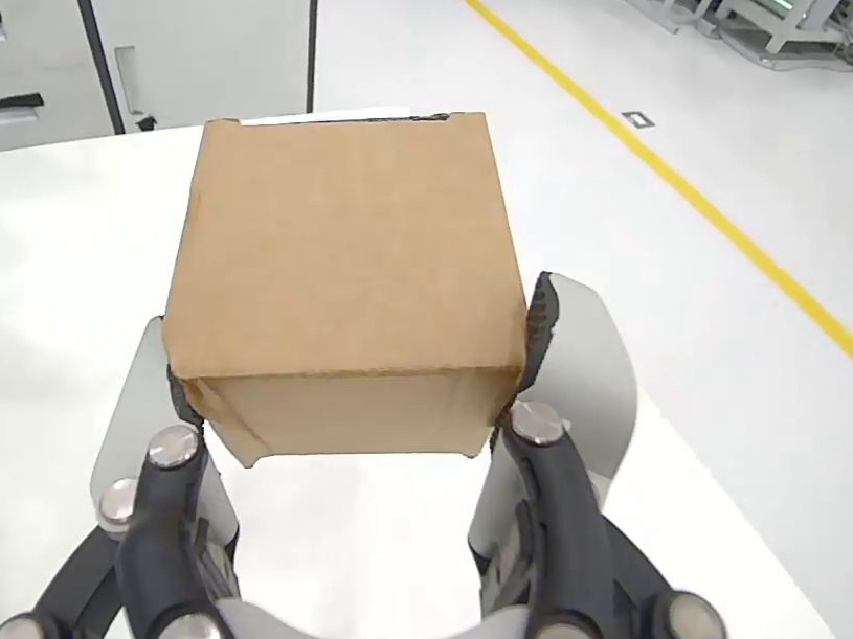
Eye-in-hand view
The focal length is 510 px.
**Question:** How much jaw opening does the carton require? Answer in a sentence.
**Answer:** The carton is roughly 2.9 in across.

